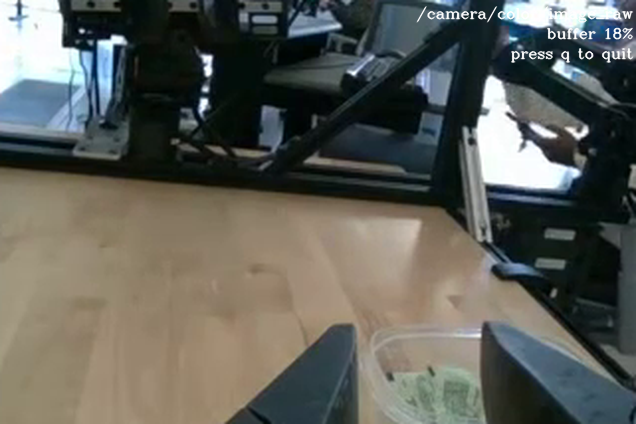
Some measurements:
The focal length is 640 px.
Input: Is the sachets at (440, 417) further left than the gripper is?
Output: No.
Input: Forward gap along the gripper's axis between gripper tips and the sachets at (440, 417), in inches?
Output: 8.8 inches.
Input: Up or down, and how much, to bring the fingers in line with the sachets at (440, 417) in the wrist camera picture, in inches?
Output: Down: 7.0 inches.
